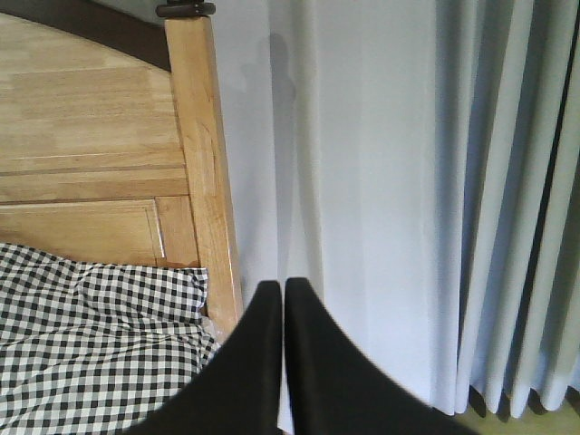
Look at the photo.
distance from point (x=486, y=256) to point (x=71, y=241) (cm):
85.9
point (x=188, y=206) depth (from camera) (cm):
80.1
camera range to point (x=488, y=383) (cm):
114.7
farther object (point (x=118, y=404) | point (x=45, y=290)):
point (x=45, y=290)
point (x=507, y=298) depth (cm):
104.8
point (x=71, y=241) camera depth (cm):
84.3
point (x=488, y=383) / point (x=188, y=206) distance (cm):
89.7
